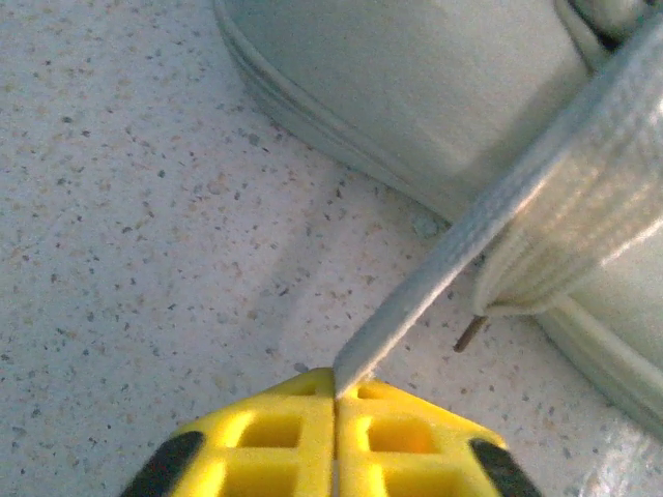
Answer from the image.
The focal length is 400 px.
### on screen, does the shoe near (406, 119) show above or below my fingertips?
above

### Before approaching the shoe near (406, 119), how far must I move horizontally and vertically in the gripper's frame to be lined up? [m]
right by 0.016 metres, then up by 0.057 metres

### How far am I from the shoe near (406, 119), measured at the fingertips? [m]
0.067 metres

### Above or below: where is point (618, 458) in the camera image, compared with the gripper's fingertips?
below

